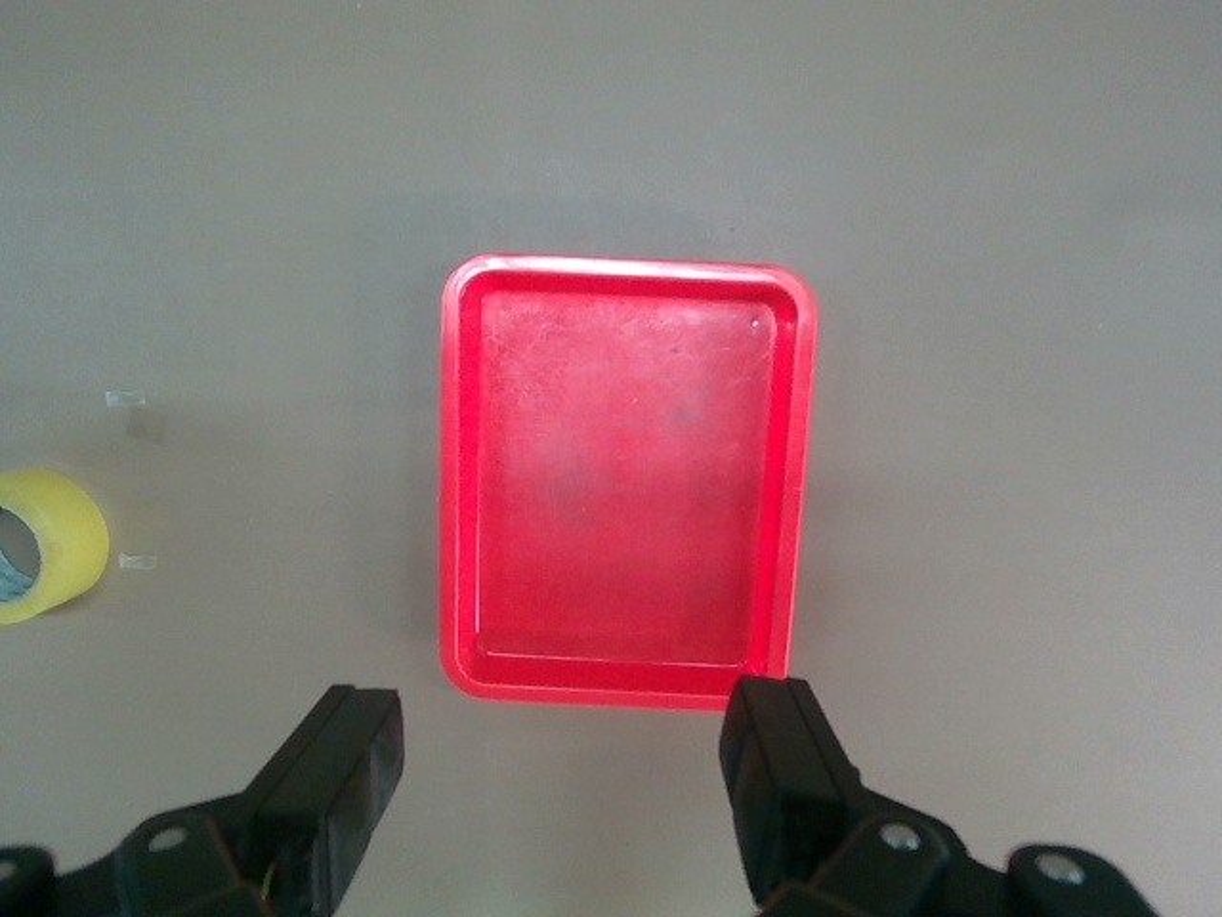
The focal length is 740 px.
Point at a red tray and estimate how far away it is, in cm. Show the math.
Location: (625, 400)
Opposite edges: (612, 701), (631, 260)
Size in the image = sqrt((631 - 612)^2 + (701 - 260)^2) = 441 px
True size ≈ 33.0 cm
Depth = focal length * true size / size in the image = 740 * 33.0 / 441 = 55.4 cm
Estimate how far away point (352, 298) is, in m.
0.554
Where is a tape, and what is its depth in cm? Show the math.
Location: (44, 497)
Opposite edges: (54, 472), (54, 606)
Size in the image = 606 - 472 = 134 px
True size ≈ 10.3 cm
Depth = focal length * true size / size in the image = 740 * 10.3 / 134 = 56.9 cm
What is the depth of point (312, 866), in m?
0.138
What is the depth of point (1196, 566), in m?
0.567
